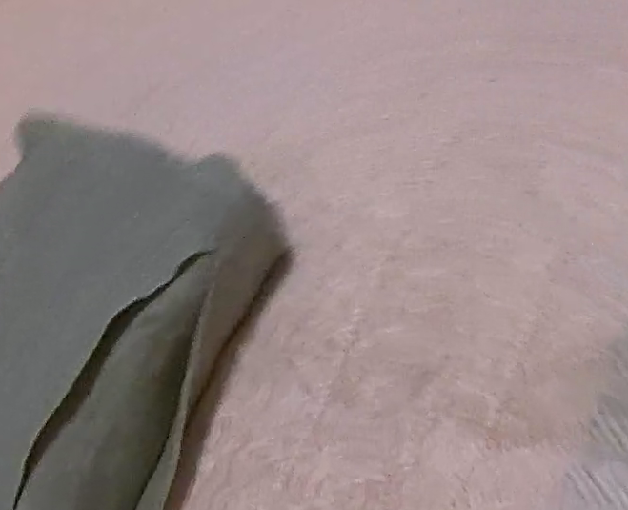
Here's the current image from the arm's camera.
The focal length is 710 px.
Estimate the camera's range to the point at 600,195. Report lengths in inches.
12.0in
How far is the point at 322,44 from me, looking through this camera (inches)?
16.3in
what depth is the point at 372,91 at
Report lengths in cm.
38.0cm
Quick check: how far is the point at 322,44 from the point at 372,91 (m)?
0.058m
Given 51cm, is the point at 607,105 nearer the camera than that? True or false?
True
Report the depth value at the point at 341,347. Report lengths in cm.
30.3cm
